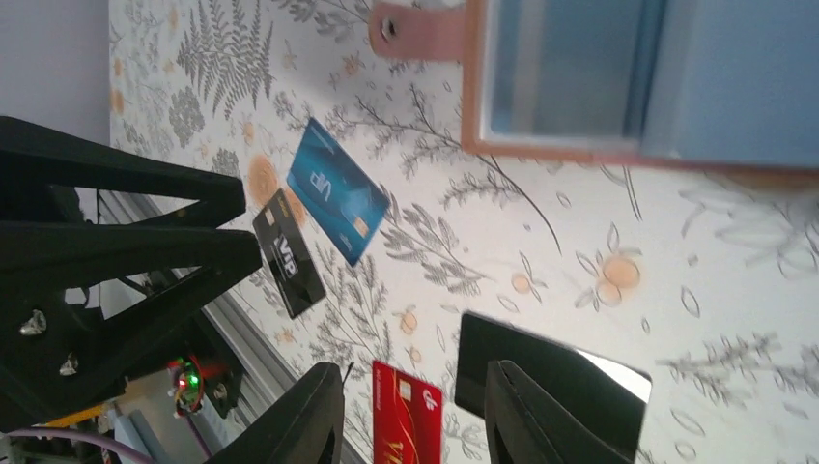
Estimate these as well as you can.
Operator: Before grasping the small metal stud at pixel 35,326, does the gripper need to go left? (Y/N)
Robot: Y
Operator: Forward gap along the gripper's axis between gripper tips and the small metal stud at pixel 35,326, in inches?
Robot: Projected onto the approach axis, the distance from the fingertips to the small metal stud at pixel 35,326 comes to 0.7 in.
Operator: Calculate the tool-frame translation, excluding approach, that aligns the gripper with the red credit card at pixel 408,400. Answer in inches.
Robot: To line the gripper up with the red credit card at pixel 408,400 in its own frame, it should move 0.3 in to the left and 4.7 in down.
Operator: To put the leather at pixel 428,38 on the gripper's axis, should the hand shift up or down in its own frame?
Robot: To aim directly at the leather at pixel 428,38, the end effector must shift, in its own frame, up.
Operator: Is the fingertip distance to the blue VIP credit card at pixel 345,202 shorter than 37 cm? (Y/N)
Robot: Y
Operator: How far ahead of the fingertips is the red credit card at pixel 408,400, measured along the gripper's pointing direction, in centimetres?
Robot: Depth-wise, along the approach, the red credit card at pixel 408,400 lies in front of the fingers by 10.7 cm.
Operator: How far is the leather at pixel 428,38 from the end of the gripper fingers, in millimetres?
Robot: The gap between the jaw tips and the leather at pixel 428,38 is about 164 mm.
